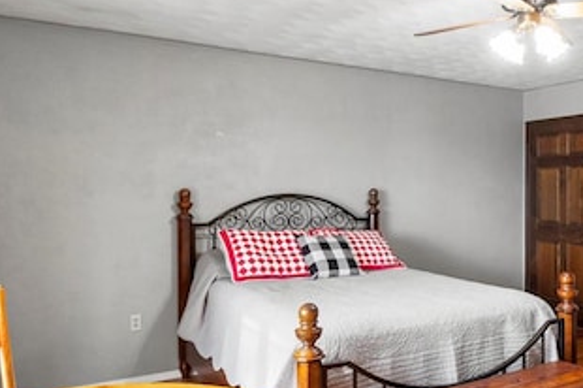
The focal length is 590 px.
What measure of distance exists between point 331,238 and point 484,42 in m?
1.81

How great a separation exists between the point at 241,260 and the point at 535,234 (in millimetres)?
3301

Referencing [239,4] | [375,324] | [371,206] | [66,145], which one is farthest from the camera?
[371,206]

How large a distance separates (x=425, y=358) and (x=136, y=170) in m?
2.54

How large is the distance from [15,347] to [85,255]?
2.23 ft

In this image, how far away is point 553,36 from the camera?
2.47m

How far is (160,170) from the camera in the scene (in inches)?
177

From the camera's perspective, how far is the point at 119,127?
14.4ft

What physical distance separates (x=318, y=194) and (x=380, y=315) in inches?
86.5

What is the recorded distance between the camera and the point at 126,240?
4406mm

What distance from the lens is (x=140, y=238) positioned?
4.44 m

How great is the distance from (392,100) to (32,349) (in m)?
3.27

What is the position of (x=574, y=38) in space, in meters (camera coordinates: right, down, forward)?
(1.96, -1.08, 3.82)

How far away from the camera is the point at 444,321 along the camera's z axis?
2.84 meters

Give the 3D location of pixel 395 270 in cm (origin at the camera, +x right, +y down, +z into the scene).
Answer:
(79, 57, 435)

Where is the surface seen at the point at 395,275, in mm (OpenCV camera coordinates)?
(741, 574, 4094)

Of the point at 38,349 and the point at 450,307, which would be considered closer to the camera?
the point at 450,307

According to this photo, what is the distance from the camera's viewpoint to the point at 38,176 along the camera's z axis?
4215mm

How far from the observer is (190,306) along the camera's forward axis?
4239 millimetres

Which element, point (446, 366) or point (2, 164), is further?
point (2, 164)

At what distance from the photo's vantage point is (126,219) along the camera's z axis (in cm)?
441

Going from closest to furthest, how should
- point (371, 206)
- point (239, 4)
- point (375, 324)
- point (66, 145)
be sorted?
point (375, 324), point (239, 4), point (66, 145), point (371, 206)

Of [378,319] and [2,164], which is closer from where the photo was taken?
[378,319]
